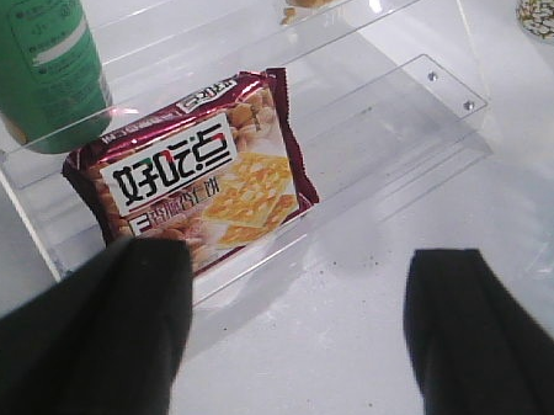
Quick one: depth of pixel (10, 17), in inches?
11.6 in or so.

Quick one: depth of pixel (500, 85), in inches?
21.3 in or so.

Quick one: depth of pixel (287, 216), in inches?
17.3 in or so.

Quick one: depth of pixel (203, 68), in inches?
22.4 in or so.

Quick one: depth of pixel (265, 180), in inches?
16.1 in or so.

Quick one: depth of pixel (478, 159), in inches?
19.4 in or so.

